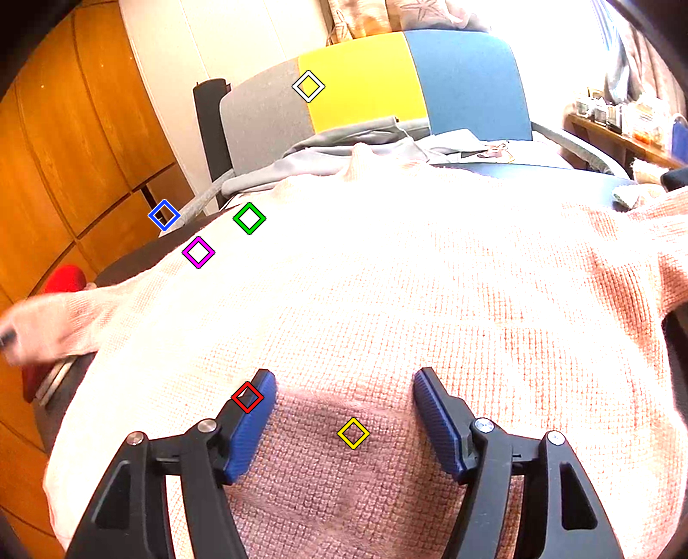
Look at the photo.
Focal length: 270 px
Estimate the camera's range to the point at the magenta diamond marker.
Around 29.7 centimeters.

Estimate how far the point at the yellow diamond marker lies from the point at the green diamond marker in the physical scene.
29.4 centimeters

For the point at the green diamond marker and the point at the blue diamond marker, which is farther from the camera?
My answer is the point at the blue diamond marker.

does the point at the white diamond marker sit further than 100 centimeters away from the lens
No

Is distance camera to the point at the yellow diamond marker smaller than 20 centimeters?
Yes

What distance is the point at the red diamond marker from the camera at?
Maybe 9.3 centimeters.

